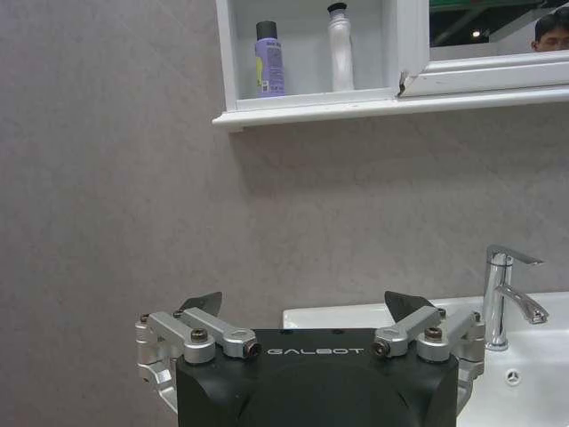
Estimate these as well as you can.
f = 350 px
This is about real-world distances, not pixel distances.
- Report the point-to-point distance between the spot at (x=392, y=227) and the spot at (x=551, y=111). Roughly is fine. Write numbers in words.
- Fourteen inches.
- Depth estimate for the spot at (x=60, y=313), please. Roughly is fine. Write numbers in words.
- Thirty inches.
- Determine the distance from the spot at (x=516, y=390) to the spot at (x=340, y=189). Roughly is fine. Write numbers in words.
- Eighteen inches.
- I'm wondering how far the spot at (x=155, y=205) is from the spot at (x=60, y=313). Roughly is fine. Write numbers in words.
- Thirteen inches.
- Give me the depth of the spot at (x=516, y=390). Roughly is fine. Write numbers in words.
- Twenty-three inches.
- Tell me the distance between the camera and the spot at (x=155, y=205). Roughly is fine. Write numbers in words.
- Twenty-eight inches.
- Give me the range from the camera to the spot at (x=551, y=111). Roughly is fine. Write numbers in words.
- Twenty-six inches.
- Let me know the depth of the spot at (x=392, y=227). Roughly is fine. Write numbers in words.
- Twenty-seven inches.
